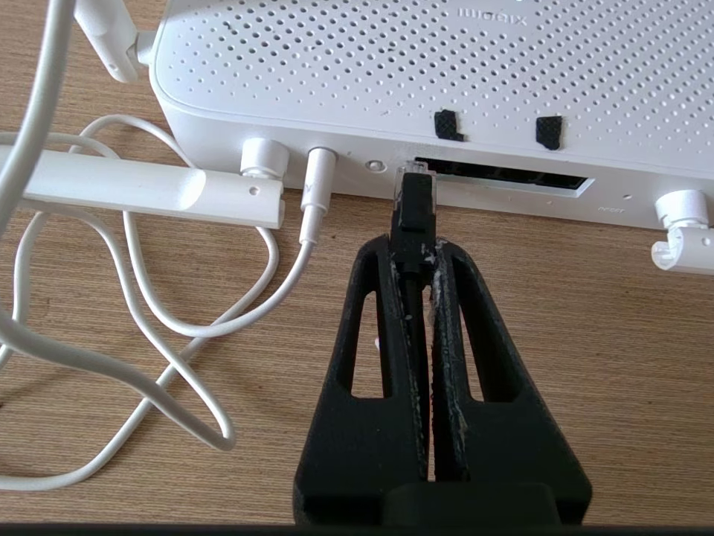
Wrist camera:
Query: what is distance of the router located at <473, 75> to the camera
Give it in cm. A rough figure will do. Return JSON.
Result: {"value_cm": 14}
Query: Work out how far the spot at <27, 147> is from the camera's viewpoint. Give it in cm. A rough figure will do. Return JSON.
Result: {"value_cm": 7}
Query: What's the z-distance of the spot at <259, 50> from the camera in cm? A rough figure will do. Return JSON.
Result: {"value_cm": 14}
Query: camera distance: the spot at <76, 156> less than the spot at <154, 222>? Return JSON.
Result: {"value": true}
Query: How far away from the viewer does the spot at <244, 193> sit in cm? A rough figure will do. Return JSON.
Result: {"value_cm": 13}
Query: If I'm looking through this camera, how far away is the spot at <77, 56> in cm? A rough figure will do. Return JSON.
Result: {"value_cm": 18}
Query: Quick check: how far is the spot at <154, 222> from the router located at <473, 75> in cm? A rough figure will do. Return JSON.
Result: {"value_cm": 11}
